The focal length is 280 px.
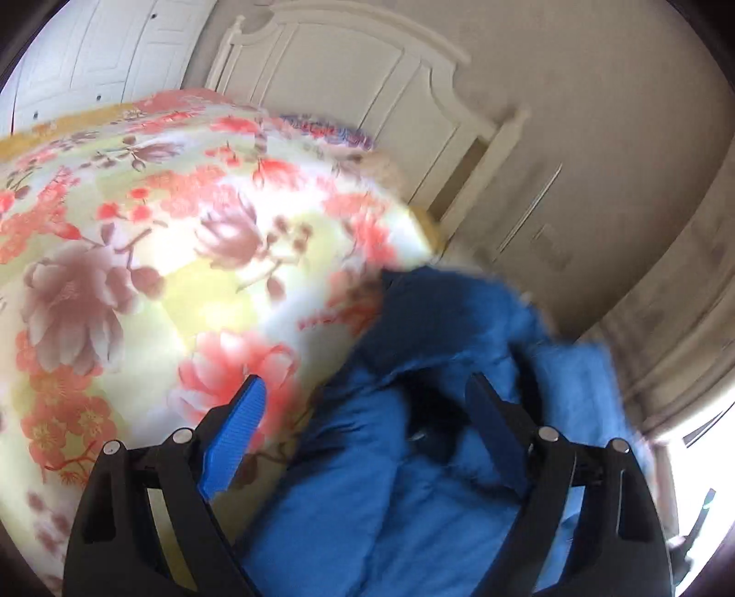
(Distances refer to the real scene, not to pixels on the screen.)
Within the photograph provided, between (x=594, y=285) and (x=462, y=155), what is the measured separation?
71.8 centimetres

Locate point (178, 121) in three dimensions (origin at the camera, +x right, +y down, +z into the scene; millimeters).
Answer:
(-218, -212, 225)

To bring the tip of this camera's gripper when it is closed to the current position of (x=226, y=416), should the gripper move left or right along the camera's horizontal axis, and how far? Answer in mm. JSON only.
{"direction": "left", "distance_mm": 45}

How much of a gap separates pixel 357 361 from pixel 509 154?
3.151ft

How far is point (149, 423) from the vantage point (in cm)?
9.9

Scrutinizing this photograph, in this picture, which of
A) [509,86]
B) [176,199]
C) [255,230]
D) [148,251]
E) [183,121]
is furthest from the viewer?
[509,86]

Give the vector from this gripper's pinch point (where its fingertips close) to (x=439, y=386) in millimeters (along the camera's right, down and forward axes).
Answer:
(42, 13, 22)

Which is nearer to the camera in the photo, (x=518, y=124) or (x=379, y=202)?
(x=379, y=202)

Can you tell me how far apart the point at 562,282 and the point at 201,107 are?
1.193 m

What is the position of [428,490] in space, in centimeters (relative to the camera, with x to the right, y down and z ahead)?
(3.5, 10.4, 13.0)

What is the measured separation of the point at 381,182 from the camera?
31.36 inches

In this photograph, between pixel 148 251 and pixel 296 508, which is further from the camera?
pixel 148 251

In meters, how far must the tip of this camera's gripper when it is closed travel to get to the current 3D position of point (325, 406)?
0.034

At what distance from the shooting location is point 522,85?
2.099ft

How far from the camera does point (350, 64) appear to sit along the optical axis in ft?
2.615

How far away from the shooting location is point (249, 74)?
3.079ft

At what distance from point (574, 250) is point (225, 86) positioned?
1.774 m

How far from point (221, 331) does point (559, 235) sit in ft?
3.542

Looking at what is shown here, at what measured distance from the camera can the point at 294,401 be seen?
6.13 inches

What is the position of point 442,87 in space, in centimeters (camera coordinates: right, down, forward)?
(26.2, -73.9, 73.8)

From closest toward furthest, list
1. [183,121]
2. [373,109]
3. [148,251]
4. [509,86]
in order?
[148,251] < [183,121] < [509,86] < [373,109]

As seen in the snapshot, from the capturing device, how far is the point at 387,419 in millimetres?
148

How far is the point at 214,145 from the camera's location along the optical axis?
0.690 ft

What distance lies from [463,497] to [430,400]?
67mm

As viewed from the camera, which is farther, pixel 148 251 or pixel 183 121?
pixel 183 121

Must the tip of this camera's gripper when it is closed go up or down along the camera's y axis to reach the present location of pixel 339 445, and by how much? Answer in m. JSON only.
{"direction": "down", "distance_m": 0.035}

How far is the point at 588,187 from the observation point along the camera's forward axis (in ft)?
2.329
